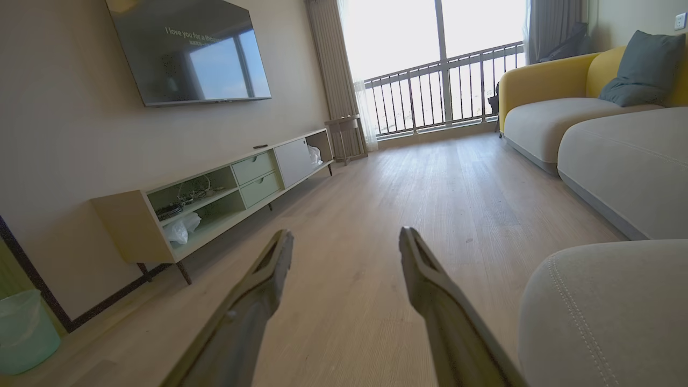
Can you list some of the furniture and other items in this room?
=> Sofa, cushion, low cabinet, television, curtains, bin
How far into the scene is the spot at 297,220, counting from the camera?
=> 5.8 feet
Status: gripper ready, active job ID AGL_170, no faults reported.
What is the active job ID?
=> AGL_170
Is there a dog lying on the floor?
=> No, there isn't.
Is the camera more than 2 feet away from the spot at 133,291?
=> yes
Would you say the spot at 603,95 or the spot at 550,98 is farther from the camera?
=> the spot at 550,98
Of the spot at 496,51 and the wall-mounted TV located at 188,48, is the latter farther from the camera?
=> no
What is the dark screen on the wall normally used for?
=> It is normally used for watching shows, films and other video.
